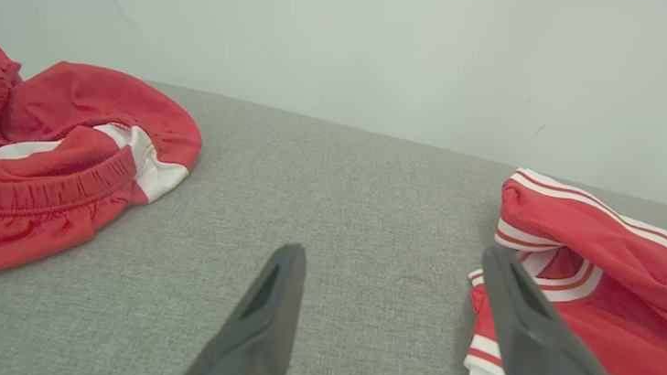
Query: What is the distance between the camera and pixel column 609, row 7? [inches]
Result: Around 21.7 inches.
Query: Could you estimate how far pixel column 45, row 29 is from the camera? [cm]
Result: 62.5 centimeters or so.
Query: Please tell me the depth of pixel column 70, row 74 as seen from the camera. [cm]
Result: Its depth is about 32.2 centimeters.
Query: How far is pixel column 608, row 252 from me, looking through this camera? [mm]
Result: That's 237 millimeters.
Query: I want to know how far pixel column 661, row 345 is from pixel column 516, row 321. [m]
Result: ~0.228 meters
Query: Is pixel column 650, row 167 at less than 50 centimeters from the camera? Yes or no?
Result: no
